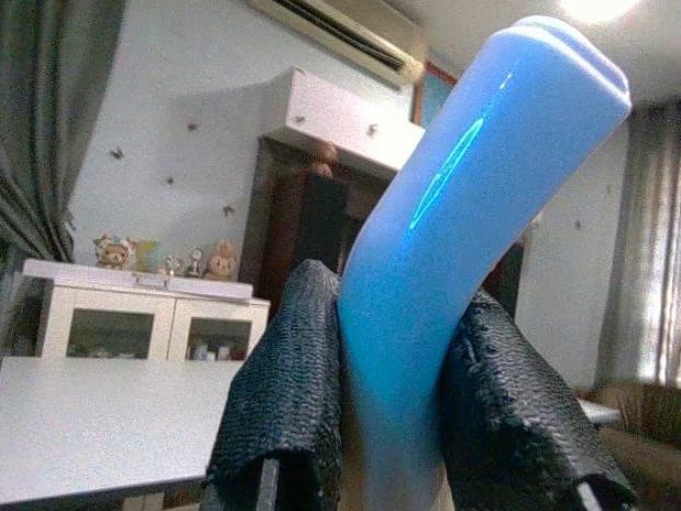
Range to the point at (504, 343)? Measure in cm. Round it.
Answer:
7 centimetres
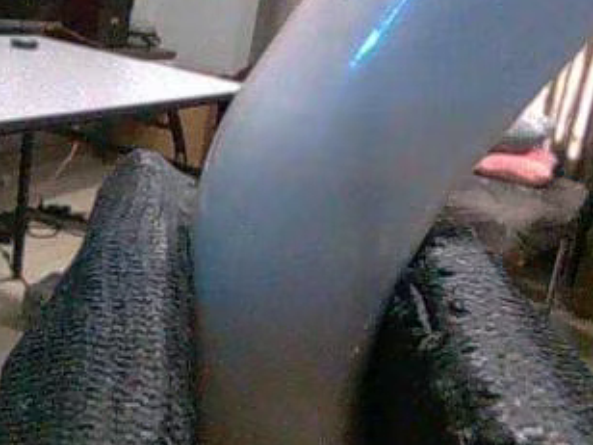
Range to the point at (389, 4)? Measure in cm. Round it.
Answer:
7 centimetres
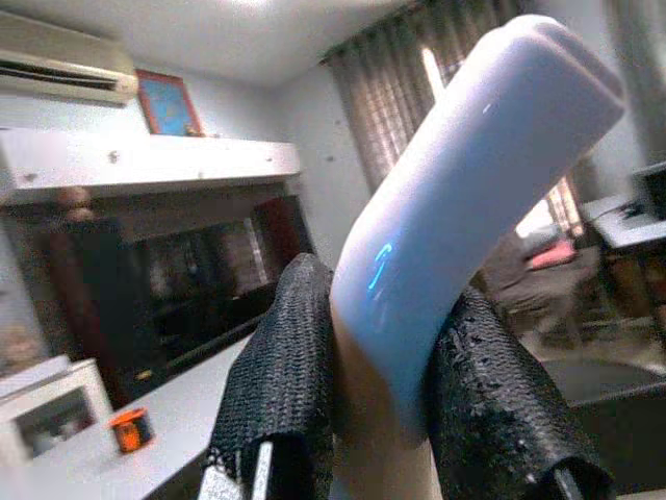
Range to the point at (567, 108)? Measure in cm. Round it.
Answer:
6 centimetres
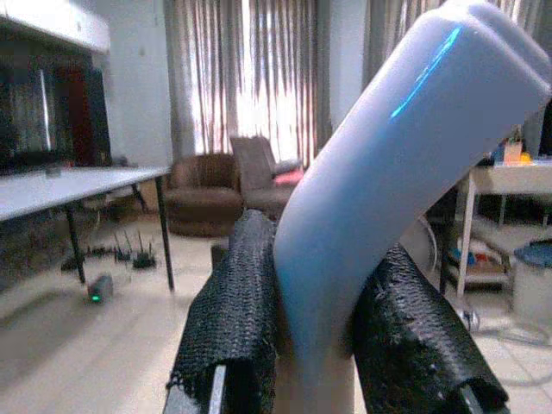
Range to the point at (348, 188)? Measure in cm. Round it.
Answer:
6 centimetres
